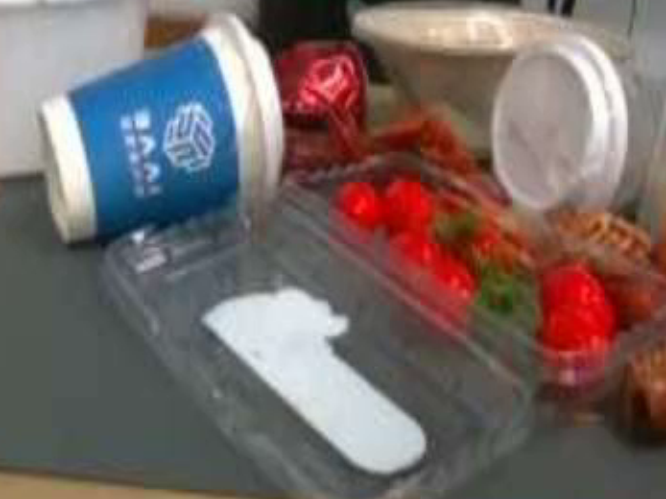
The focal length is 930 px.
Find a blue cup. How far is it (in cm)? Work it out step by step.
Location: (169, 137)
Edge pixels: (44, 153), (279, 102)
Apparent span = √((279 - 44)² + (153 - 102)²) = 240 px
Physical span ≈ 12.0 cm
Depth = focal length · physical span / apparent span = 930 · 12.0 / 240 = 46.5 cm
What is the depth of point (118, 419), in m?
0.353
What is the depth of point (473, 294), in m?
0.416
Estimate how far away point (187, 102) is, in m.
0.472
